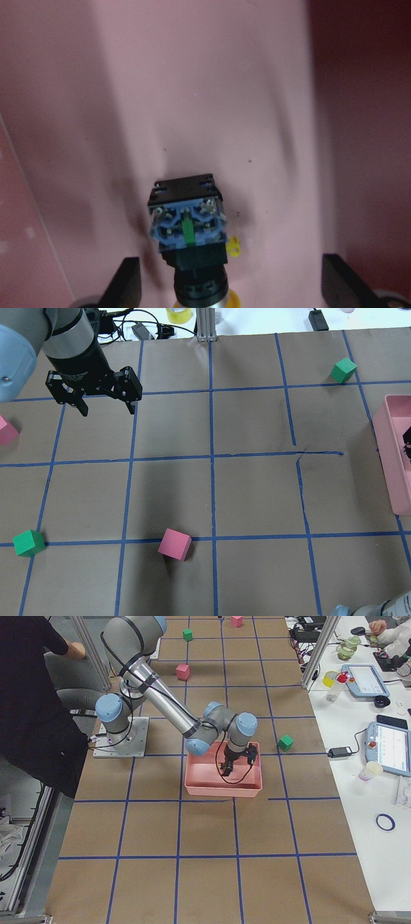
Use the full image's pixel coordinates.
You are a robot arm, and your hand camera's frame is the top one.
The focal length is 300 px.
### Need depth of the button near [188, 229] from the camera.
About 0.139 m.

### how much to move the arm left or right and up or down so it lines up with the button near [188, 229]
Left: 0.020 m and up: 0.025 m.

